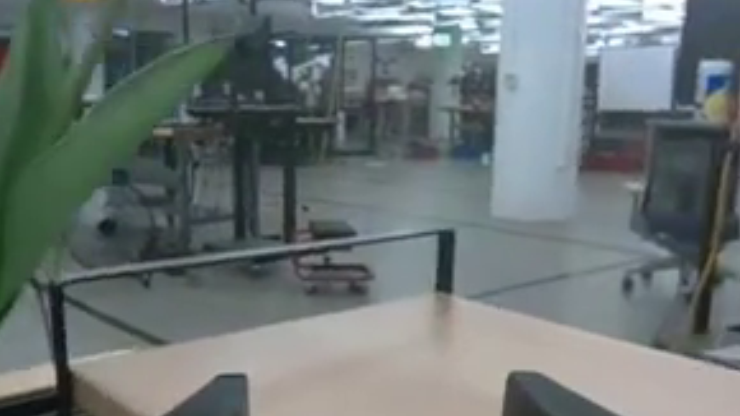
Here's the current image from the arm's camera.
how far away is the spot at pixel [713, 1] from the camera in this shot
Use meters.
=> Its depth is about 3.148 m.
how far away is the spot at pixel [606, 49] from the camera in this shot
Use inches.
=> 201.3 in from the camera.
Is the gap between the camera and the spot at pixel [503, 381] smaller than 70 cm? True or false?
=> true
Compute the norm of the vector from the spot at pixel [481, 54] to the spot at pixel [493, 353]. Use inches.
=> 207.2 in or so.
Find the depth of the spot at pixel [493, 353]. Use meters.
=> The depth is 0.326 m.
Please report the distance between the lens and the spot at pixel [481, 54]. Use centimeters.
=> Maybe 544.6 cm.
